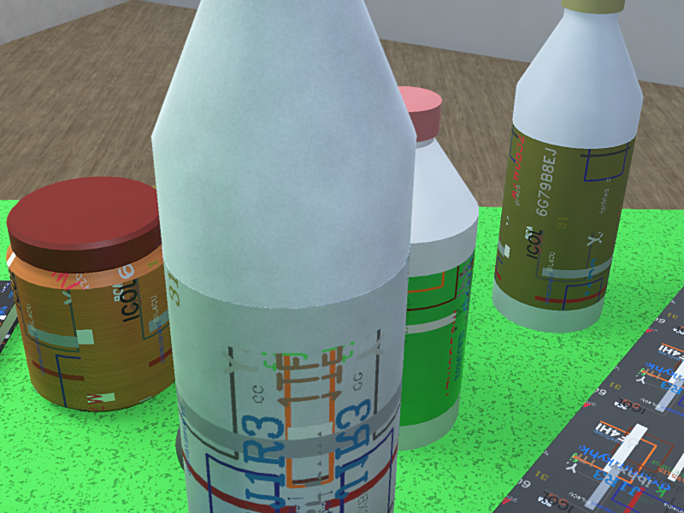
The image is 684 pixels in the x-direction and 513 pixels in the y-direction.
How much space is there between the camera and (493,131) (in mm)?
2856

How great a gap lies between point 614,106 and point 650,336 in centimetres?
11.5

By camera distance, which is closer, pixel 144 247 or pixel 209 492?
pixel 209 492

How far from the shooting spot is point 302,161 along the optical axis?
22.4 centimetres

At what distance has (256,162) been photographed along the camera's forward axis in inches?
8.82

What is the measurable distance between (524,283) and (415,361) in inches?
4.98

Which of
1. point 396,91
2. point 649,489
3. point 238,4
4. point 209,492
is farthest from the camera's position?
point 649,489

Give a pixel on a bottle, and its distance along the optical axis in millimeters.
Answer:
(567, 173), 448 millimeters

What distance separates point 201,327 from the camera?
0.255 metres

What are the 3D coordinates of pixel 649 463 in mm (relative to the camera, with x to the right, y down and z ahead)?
(112, 76, 325)

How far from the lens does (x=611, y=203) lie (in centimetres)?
46.2

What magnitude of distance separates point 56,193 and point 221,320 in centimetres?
21.0

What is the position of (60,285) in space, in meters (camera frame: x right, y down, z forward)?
(-0.124, 0.013, 0.390)

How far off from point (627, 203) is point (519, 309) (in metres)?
2.042

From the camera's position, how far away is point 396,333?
272 mm

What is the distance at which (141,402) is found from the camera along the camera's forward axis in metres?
0.433

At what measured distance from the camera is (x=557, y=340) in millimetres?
490

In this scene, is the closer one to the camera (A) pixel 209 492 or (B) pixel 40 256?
(A) pixel 209 492
